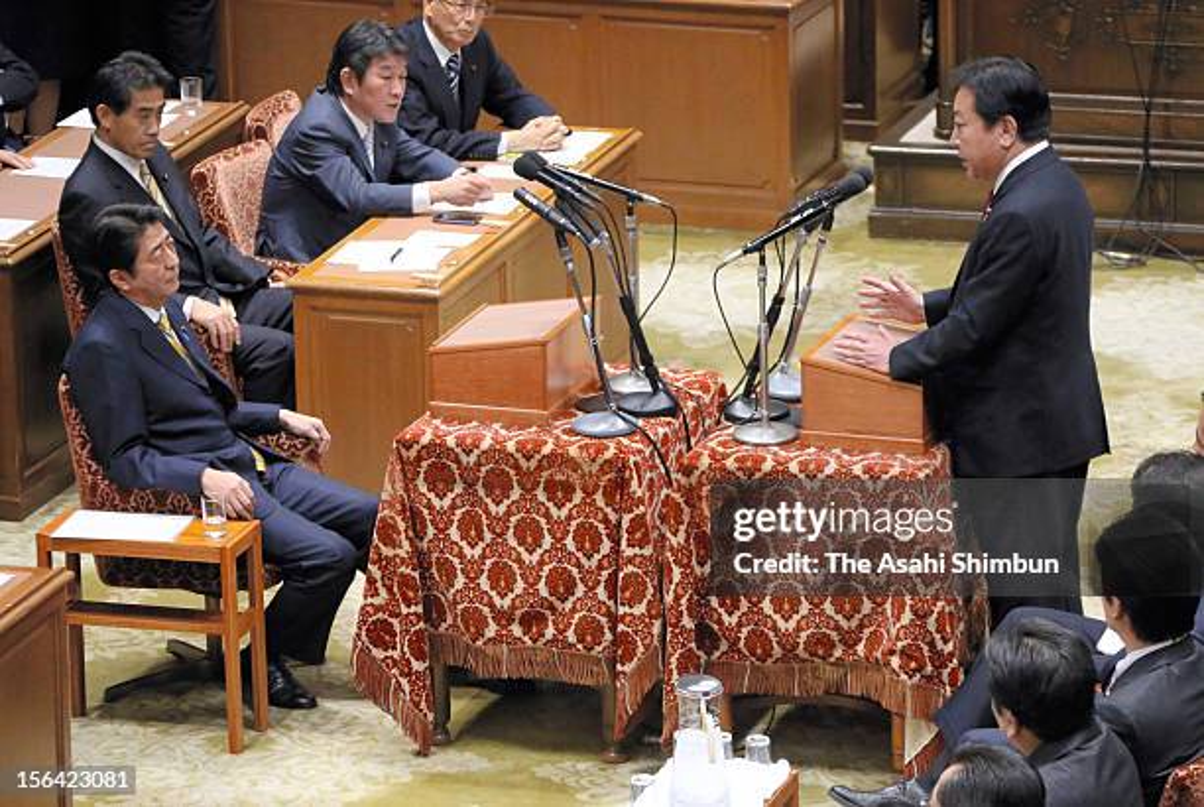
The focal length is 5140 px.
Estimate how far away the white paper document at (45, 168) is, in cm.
1631.2
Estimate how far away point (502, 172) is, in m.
16.062
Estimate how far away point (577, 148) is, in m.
16.594
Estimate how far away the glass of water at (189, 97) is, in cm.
1756.2
